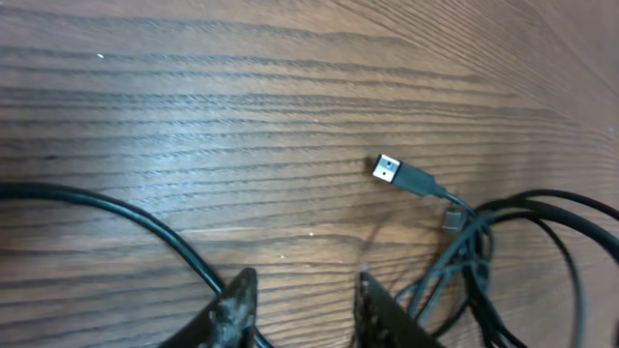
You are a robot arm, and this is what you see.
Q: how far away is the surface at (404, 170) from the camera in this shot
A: approx. 19.0 cm
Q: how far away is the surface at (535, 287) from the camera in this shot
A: approx. 32.6 cm
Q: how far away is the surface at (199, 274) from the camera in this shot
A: approx. 12.7 cm
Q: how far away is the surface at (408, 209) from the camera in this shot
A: approx. 20.6 cm
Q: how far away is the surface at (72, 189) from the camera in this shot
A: approx. 10.4 cm
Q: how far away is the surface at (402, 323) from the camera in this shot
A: approx. 6.3 cm
